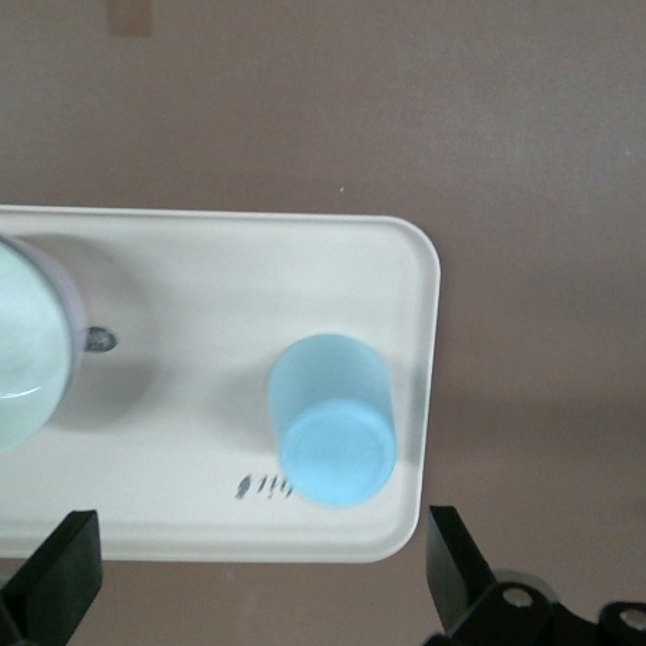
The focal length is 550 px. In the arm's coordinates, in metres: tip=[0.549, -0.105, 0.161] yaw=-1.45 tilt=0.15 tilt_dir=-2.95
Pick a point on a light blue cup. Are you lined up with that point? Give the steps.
Light blue cup: at (330, 395)
Spot straight below the gripper: (280, 345)
Offset right in the image ≈ 0.026 m
Offset up in the image ≈ -0.004 m
Image right, in the arm's axes = (cos(yaw), sin(yaw)) = (cos(-1.45), sin(-1.45)) = (0.121, -0.993)
Image up, in the arm's axes = (-sin(yaw), cos(yaw)) = (0.993, 0.121)
Move = offset right · image right + offset up · image up = 0.026 · (0.121, -0.993) + (-0.004) · (0.993, 0.121) = (-0.001, -0.026) m
New position = tip + move = (0.549, -0.105) + (-0.001, -0.026) = (0.548, -0.131) m
Distance to move = √((-0.001)² + (-0.026)²) = 0.026 m
Lined up (within 0.02 m)? 0.026 ≥ 0.02, so no
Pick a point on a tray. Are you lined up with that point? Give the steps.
Tray: at (159, 439)
Spot straight below the gripper: (280, 345)
Offset right in the image ≈ -0.077 m
Offset up in the image ≈ -0.059 m
Image right, in the arm's axes = (cos(yaw), sin(yaw)) = (cos(-1.45), sin(-1.45)) = (0.121, -0.993)
Image up, in the arm's axes = (-sin(yaw), cos(yaw)) = (0.993, 0.121)
Move = offset right · image right + offset up · image up = -0.077 · (0.121, -0.993) + (-0.059) · (0.993, 0.121) = (-0.068, 0.069) m
New position = tip + move = (0.549, -0.105) + (-0.068, 0.069) = (0.481, -0.036) m
Distance to move = √((-0.068)² + 0.069²) = 0.097 m
Lined up (within 0.02 m)? 0.097 ≥ 0.02, so no
